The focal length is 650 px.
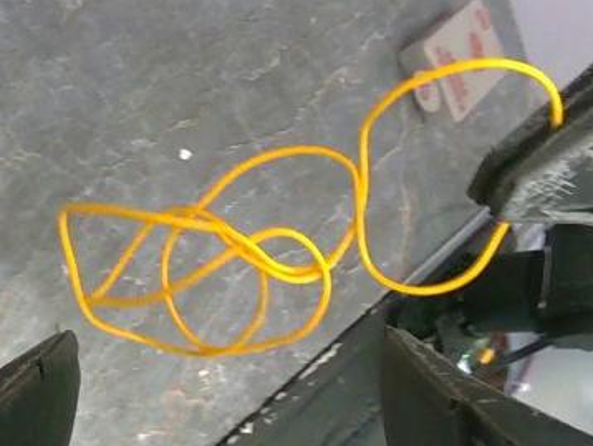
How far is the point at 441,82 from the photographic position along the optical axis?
1.690 feet

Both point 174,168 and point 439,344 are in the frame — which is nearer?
point 174,168

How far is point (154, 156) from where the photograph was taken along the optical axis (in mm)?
346

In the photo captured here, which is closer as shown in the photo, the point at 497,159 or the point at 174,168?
the point at 497,159

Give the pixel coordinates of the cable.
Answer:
[209,272]

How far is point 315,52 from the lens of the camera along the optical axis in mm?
455

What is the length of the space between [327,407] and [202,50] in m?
0.23

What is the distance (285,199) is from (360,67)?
136mm

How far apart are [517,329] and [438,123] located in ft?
0.59

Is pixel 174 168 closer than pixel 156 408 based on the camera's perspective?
No

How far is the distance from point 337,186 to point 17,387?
1.179ft

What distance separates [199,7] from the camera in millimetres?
385

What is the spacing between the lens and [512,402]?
106 millimetres

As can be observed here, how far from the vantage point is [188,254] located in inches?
13.90

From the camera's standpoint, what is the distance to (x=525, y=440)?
0.286 feet

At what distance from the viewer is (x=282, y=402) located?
386mm

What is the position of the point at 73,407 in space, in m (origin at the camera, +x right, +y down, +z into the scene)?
(-0.049, 0.041, 0.137)

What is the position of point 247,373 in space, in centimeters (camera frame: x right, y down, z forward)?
(-2.9, 8.8, 37.2)
